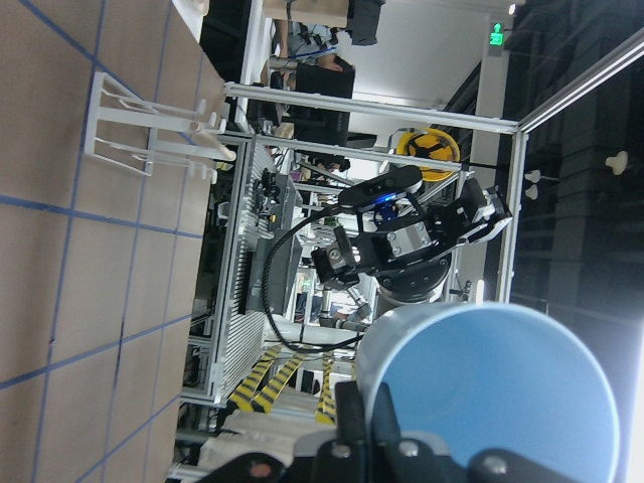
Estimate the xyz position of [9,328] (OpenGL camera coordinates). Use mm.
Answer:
(-388, -108, -568)

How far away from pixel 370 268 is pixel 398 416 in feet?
0.700

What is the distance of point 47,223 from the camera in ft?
2.005

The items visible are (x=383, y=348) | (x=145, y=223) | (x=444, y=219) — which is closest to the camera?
(x=383, y=348)

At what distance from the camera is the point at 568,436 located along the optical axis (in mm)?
166

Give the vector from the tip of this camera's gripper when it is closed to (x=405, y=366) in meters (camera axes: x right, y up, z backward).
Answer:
(0.022, 0.004, -0.042)

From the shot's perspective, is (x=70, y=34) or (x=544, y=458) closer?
(x=544, y=458)

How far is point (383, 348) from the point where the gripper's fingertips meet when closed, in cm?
2.2

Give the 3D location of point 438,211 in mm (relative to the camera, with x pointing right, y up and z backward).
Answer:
(97, 25, -402)

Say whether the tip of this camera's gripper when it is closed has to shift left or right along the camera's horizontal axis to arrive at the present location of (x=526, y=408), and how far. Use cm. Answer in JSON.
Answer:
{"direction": "right", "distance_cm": 6.6}

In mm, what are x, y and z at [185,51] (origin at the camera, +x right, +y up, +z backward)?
(-288, 387, -951)

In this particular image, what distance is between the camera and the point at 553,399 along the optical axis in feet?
0.563

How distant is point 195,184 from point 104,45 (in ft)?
1.531

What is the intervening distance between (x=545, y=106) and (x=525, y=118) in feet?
0.316

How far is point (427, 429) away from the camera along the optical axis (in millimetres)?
200

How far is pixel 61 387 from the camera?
0.697 metres

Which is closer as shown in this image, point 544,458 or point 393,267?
point 544,458

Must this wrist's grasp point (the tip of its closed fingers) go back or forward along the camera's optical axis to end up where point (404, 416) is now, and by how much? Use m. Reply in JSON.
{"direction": "forward", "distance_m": 0.041}

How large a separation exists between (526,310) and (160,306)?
0.972m

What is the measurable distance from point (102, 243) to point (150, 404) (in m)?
0.470

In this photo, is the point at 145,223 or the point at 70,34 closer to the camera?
the point at 70,34

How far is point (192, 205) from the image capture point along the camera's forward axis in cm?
111.5

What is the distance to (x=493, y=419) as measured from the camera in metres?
0.189

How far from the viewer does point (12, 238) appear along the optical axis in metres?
0.551

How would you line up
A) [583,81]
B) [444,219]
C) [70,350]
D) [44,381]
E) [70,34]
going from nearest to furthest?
[444,219], [70,34], [44,381], [70,350], [583,81]

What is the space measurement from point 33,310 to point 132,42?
1.439ft

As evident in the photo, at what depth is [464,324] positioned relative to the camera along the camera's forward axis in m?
0.192
